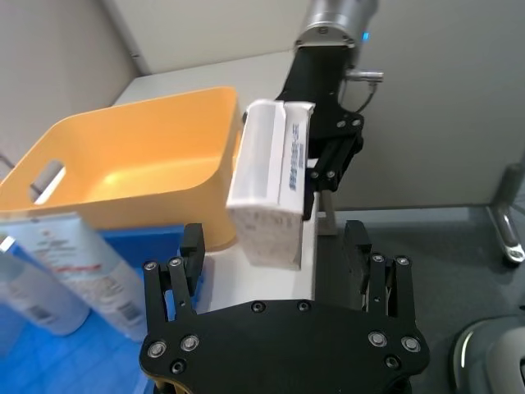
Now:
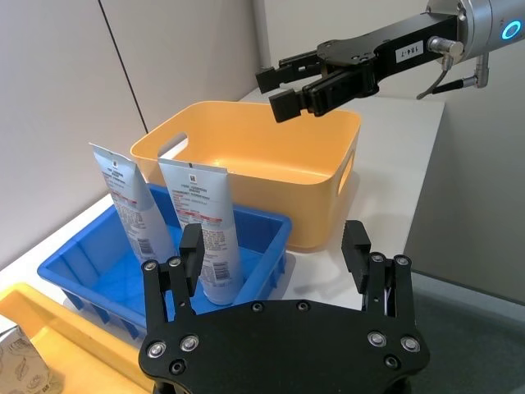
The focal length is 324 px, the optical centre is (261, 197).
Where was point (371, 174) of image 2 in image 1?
hidden
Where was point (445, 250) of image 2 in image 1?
[366, 182]
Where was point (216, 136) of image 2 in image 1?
[96, 152]
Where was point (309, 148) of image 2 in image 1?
[198, 135]
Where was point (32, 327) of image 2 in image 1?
out of view
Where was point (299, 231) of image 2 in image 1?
[205, 232]
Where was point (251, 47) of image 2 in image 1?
[110, 37]
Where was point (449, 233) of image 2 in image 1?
[365, 166]
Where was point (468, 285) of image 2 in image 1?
[395, 205]
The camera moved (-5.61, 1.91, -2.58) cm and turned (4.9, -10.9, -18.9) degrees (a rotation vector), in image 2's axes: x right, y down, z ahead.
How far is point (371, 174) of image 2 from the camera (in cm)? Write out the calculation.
Match in image 1: hidden, so can't triangulate
Estimated depth ≈ 57.1 cm
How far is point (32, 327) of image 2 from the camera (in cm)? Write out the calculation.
Match in image 1: out of view, so can't triangulate
Estimated depth ≈ 36.9 cm
